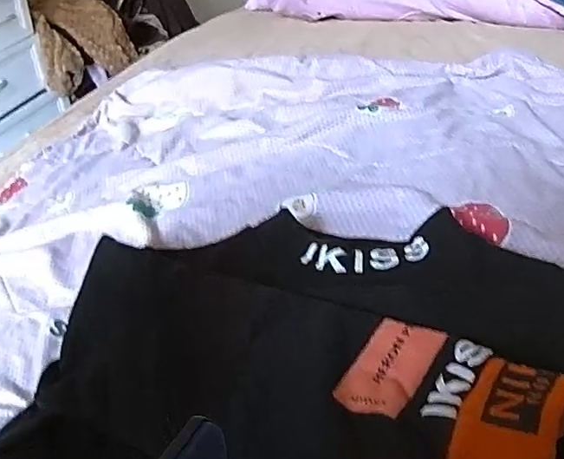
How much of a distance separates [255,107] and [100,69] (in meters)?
1.280

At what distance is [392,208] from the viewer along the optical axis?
43.9 centimetres

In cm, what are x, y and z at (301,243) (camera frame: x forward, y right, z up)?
(40.4, 1.5, -1.0)

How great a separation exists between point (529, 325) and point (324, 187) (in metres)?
0.250

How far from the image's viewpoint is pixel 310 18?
1.253 meters

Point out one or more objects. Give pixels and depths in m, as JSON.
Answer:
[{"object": "orange patches", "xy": [506, 446], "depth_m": 0.214}]

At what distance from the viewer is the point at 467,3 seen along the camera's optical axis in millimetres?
1015

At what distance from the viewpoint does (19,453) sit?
0.283 m

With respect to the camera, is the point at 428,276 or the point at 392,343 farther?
the point at 428,276

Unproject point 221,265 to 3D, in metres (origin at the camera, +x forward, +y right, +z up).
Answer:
(0.406, -0.047, -0.026)

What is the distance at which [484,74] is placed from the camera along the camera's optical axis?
65.6cm

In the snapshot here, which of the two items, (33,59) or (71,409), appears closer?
(71,409)

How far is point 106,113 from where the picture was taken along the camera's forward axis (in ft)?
2.665

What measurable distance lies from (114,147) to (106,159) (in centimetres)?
3.5

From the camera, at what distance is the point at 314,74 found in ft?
2.336

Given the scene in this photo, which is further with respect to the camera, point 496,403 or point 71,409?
point 71,409

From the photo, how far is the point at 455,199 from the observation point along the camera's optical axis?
43.2 centimetres

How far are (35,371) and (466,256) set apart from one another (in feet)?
1.093
